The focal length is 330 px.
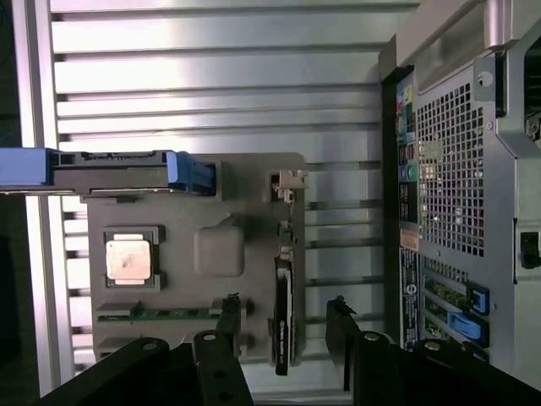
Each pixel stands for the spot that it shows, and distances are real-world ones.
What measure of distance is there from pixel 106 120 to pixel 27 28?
0.121 meters

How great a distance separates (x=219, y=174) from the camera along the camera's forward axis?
0.972 feet

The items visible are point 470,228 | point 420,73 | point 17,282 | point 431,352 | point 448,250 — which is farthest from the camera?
point 17,282

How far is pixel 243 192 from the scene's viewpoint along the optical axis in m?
0.336

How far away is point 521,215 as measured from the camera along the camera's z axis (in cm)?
17.5

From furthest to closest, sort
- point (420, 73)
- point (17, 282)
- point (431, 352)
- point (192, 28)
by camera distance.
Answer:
point (17, 282)
point (192, 28)
point (420, 73)
point (431, 352)

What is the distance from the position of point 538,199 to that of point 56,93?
1.350 ft

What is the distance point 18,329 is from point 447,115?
5.033ft

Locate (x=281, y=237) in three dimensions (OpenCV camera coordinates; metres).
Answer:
(0.010, 0.025, 0.274)

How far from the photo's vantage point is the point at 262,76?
336 millimetres

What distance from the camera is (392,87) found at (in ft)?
1.050

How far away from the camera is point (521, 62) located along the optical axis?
18.7 cm

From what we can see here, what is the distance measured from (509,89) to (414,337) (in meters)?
0.246

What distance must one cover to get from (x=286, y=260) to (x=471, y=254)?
0.130 m

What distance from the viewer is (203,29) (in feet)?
1.095

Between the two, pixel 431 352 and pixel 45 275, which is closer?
pixel 431 352

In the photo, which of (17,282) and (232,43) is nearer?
(232,43)

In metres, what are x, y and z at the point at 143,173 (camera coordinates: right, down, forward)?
(-0.070, -0.018, 0.184)

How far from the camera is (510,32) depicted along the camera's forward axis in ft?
0.577

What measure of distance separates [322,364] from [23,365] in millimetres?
1368

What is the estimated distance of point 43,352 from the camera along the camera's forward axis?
344 mm

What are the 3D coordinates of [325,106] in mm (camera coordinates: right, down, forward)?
(56, -102, 338)

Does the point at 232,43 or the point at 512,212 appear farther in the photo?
the point at 232,43
